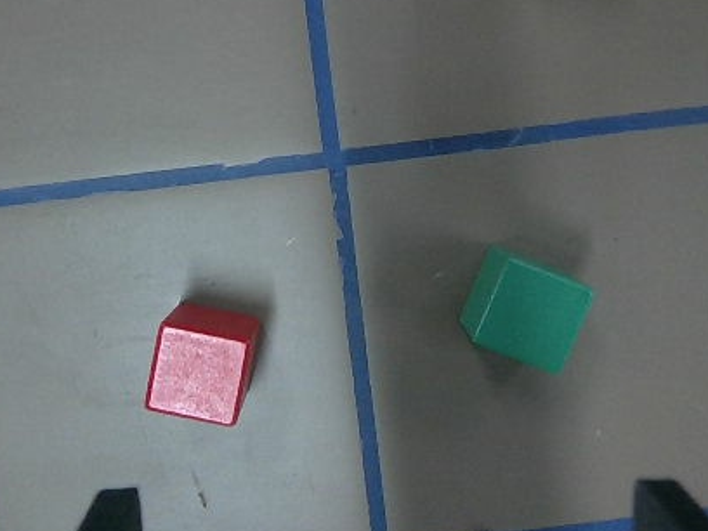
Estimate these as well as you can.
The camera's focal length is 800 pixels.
Do you know how far the fingertips are from the red block at pixel <200, 375> in mm?
=> 257 millimetres
